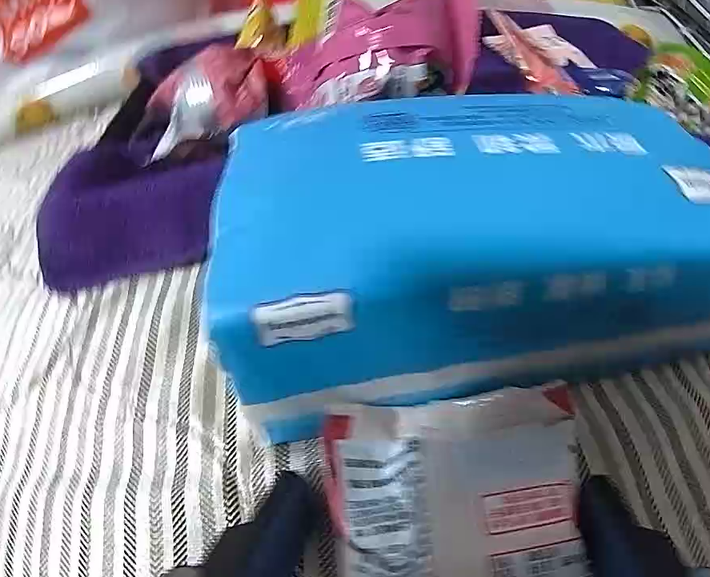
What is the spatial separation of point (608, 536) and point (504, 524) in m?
0.02

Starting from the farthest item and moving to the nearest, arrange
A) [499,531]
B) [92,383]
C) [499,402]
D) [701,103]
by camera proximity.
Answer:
[701,103], [92,383], [499,402], [499,531]

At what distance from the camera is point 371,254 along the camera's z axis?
0.09 m

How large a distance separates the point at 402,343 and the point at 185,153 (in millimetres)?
148

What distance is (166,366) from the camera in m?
0.15

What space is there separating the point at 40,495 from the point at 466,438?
0.432 ft

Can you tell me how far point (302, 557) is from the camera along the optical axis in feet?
0.35

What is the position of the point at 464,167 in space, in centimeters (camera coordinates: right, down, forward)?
(2.4, -2.8, 11.0)

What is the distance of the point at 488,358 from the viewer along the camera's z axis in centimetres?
11.2

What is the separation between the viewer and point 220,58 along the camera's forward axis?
203mm

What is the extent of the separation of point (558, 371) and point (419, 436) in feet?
0.14

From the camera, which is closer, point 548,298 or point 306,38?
point 548,298

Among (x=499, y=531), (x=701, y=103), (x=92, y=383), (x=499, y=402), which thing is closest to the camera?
(x=499, y=531)

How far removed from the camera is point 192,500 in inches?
4.70

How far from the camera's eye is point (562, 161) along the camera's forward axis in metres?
0.11

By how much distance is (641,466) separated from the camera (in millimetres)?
110

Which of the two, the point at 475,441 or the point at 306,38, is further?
the point at 306,38

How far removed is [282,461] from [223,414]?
0.03m

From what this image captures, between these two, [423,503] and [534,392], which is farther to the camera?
[534,392]

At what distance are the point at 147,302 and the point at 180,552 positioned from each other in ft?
0.32

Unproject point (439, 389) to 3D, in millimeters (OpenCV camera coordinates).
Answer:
(21, 25, 118)

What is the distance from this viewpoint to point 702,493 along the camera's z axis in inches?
3.97

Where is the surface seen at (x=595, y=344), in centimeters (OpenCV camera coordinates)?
(6.1, 1.3, 11.4)
